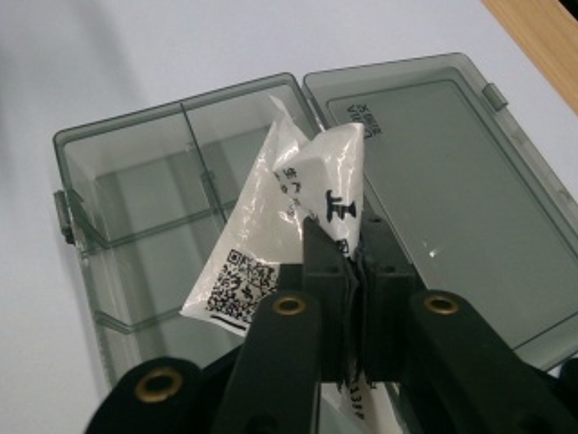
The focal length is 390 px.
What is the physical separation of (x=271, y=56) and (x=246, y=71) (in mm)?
23

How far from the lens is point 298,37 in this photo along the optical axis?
0.962ft

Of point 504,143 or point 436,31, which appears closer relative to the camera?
point 504,143

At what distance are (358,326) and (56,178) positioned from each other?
8.71 inches

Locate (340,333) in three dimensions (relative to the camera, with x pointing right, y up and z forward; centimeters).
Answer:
(1.0, -2.3, 7.7)

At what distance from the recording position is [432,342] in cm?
6.0

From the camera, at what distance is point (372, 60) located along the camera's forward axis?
288 mm

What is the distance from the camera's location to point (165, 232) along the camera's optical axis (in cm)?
22.5

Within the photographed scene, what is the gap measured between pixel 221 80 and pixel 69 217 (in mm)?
140

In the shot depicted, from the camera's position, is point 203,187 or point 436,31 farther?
point 436,31

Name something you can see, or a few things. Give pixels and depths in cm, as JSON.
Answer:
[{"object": "bag", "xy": [275, 212], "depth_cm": 9.6}, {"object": "divided box", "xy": [150, 181], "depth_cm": 23.8}]

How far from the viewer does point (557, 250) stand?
0.764ft

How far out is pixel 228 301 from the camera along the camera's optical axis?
0.340ft

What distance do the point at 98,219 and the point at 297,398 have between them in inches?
8.19

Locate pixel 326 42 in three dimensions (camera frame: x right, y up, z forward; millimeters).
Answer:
(28, 131, 292)

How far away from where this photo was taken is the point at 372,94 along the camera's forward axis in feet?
0.898

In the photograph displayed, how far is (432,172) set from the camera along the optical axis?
25.1 centimetres

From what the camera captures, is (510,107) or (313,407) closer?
(313,407)
